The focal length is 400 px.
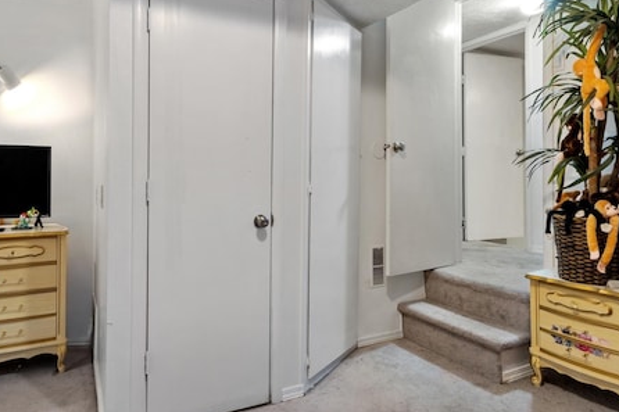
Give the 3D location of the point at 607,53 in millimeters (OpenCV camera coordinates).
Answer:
(1403, -729, 2023)

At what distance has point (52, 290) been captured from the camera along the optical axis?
2.36m

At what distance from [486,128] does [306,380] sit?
10.7ft

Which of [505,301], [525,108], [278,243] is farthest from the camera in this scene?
[525,108]

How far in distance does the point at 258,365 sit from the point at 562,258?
65.5 inches

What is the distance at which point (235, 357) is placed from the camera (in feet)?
6.60

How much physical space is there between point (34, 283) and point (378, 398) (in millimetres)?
2090

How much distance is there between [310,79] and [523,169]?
10.0 feet

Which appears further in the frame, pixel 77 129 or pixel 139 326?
pixel 77 129

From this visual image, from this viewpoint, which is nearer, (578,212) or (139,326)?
(139,326)

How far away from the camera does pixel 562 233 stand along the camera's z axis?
2.19 metres

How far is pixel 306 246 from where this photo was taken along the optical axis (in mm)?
2211

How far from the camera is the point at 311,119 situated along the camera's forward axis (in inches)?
86.8

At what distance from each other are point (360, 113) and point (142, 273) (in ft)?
5.56

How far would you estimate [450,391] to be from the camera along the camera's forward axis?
2.32m

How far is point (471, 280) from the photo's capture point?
2908mm

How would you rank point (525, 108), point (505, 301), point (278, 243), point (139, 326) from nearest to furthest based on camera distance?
1. point (139, 326)
2. point (278, 243)
3. point (505, 301)
4. point (525, 108)

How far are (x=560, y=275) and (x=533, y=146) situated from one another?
2185 millimetres

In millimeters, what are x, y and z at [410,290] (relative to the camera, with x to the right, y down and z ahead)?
(743, 634, 3147)

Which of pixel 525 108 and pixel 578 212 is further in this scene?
pixel 525 108

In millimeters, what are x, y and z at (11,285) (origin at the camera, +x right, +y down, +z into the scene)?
(-1763, 469, 2246)

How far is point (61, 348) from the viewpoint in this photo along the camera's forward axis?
2.38m

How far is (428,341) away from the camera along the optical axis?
2.87 metres
